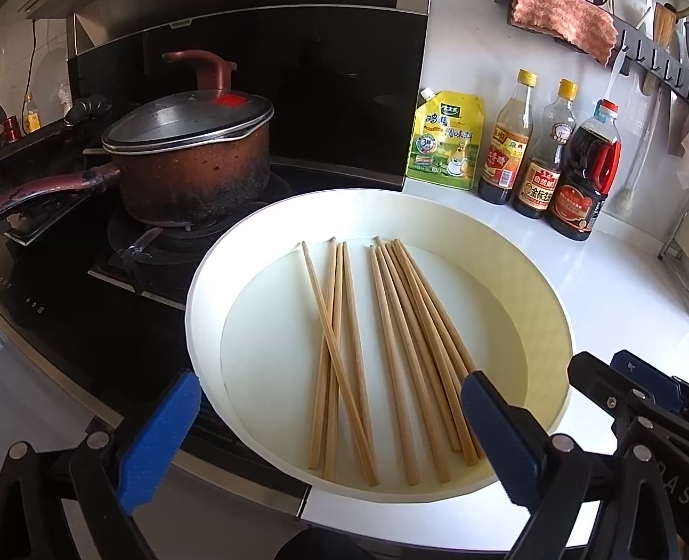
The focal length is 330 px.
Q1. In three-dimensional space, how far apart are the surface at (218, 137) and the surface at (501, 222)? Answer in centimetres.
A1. about 43.9 cm

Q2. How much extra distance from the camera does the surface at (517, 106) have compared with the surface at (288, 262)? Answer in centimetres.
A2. about 10.3 cm

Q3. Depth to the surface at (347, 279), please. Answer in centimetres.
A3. about 30.6 cm

